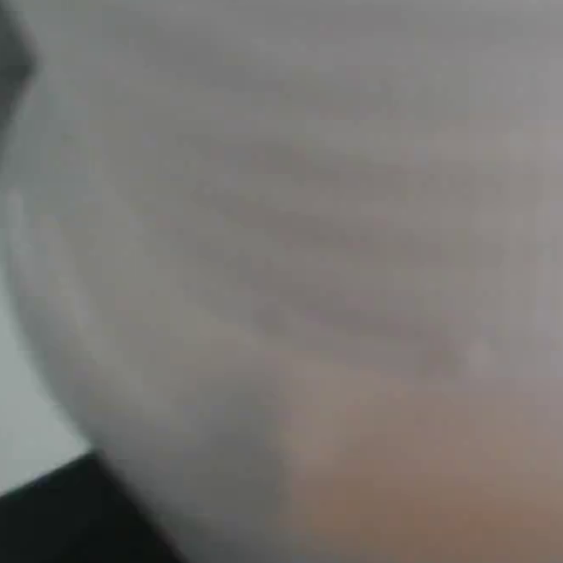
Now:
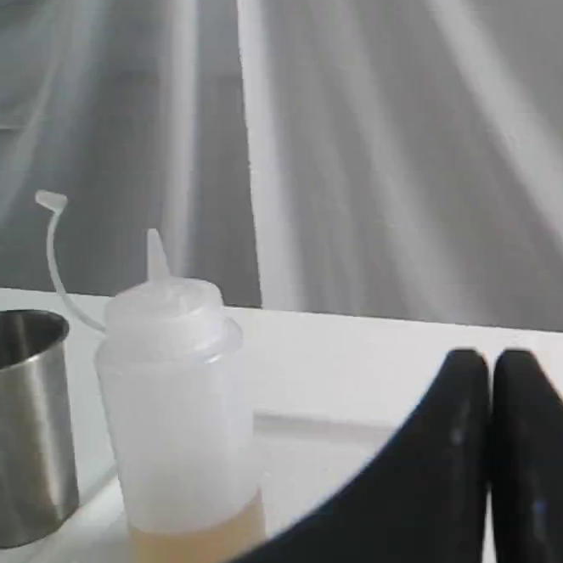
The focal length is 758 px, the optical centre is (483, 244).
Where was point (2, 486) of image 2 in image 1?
out of view
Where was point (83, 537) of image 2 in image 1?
out of view
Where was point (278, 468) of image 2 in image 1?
out of view
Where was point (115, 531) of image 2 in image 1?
out of view
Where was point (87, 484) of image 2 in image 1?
out of view
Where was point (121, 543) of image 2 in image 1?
out of view
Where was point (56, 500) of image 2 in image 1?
out of view
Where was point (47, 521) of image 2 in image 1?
out of view
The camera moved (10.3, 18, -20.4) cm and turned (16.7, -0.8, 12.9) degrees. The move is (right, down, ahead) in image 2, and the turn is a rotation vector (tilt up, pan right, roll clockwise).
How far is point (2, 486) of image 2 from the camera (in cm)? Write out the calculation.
Same point in image 1: out of view, so can't triangulate
Estimated depth ≈ 42.4 cm
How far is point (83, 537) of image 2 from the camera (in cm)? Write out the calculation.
Same point in image 1: out of view, so can't triangulate
Estimated depth ≈ 45.0 cm
